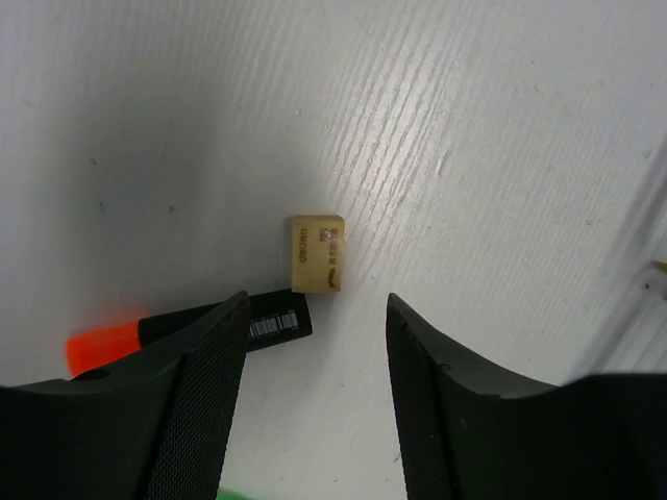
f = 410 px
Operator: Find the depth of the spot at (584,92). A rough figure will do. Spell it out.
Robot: eighteen centimetres
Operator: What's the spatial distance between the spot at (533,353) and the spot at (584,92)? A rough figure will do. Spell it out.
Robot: thirteen centimetres
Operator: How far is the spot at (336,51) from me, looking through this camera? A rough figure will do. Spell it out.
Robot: sixteen centimetres
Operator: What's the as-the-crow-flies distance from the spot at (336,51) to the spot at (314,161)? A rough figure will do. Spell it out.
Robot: four centimetres
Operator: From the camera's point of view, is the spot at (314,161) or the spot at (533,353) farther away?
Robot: the spot at (533,353)
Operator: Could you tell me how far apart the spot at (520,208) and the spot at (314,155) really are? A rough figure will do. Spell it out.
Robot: ten centimetres
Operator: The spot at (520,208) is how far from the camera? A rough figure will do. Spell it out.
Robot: nineteen centimetres
